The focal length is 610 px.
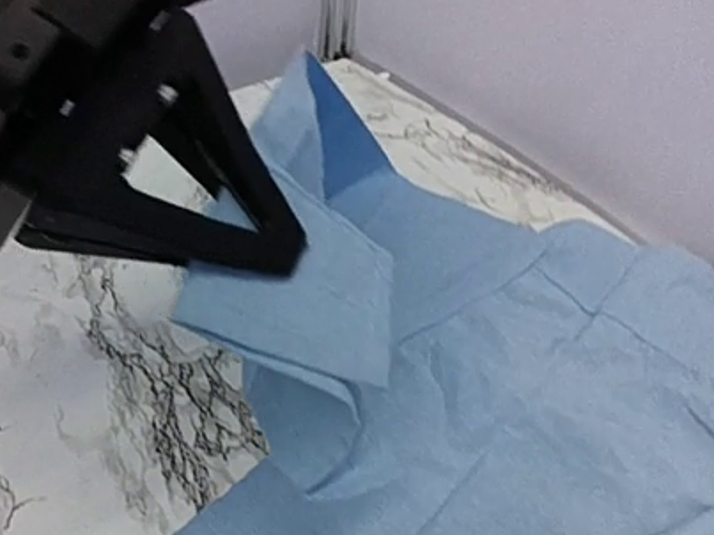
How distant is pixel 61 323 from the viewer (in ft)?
1.163

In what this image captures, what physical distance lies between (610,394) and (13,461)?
13.90 inches

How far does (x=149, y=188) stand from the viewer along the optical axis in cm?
46.1

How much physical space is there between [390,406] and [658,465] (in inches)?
6.54

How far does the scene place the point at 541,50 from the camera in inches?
20.55

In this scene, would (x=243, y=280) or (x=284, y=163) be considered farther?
(x=284, y=163)

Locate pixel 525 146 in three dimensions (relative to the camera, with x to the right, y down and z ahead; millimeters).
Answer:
(167, -120, 582)

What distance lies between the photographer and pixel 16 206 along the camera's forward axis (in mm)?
128

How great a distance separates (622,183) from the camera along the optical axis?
0.512 metres

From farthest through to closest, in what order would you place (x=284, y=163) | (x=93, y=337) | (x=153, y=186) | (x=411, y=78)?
(x=411, y=78)
(x=153, y=186)
(x=93, y=337)
(x=284, y=163)

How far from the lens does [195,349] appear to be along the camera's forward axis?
0.354 metres

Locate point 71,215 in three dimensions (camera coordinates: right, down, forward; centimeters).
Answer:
(-6.5, -1.3, 12.9)

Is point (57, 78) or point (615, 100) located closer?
point (57, 78)

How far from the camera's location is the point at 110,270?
0.393 m

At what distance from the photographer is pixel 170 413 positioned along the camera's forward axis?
32.0 centimetres

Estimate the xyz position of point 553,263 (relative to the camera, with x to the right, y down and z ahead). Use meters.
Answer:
(0.142, -0.004, 0.425)

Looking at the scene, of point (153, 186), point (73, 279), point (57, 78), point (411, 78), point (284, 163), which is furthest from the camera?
point (411, 78)

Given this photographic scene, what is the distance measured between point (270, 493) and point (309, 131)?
180 mm

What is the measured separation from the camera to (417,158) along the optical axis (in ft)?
1.747

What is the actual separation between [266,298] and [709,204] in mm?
424

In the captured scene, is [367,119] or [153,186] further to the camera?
[367,119]

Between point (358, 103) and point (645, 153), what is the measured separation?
27.6 cm

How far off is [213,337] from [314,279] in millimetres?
40
